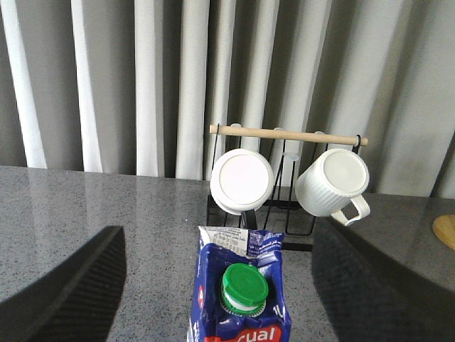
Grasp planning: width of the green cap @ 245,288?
The green cap @ 245,288: about 0.030m.
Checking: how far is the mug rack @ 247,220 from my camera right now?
Roughly 0.488m.
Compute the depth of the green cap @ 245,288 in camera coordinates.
0.220m from the camera.
